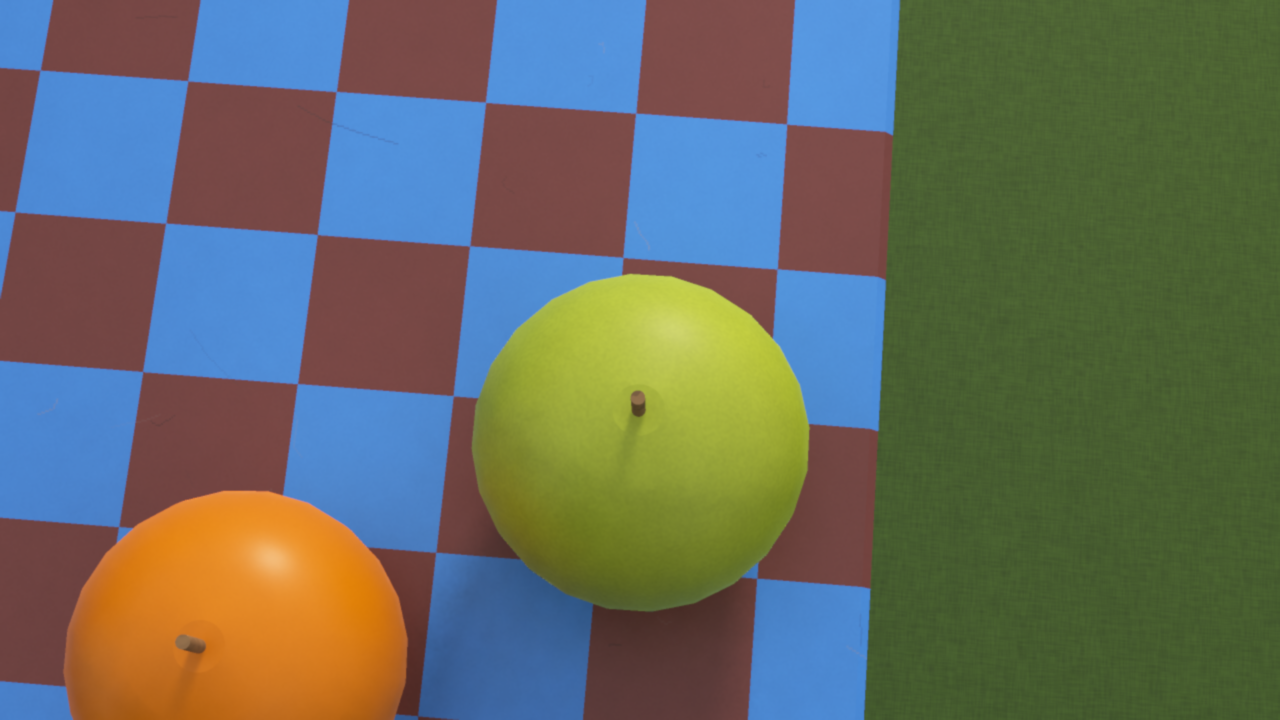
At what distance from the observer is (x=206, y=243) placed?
368 mm

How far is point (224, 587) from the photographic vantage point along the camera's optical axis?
0.965 feet

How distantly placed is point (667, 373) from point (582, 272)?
7.1 centimetres

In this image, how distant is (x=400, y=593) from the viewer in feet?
1.147

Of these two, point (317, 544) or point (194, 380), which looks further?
point (194, 380)

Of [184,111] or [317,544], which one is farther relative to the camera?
[184,111]

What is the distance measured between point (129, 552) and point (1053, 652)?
995 mm

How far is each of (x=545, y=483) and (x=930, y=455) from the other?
0.968m

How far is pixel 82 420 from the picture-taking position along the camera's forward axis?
1.178 ft

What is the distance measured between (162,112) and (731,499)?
16.4 cm

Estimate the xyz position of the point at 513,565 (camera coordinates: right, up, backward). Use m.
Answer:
(-0.026, -0.043, -0.351)

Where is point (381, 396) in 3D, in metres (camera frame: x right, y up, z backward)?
(-0.055, -0.008, -0.360)

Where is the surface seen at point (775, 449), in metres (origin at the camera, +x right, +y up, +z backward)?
(0.024, -0.016, -0.306)

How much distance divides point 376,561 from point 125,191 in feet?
0.362

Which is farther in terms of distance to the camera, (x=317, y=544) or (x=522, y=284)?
(x=522, y=284)

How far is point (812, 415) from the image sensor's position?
1.173 ft

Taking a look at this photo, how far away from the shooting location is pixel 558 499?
300mm

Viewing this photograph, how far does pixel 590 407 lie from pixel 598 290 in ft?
0.086

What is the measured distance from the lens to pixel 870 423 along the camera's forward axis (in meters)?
0.357

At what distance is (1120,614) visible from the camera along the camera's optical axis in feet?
3.971

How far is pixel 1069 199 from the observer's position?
128.4 centimetres
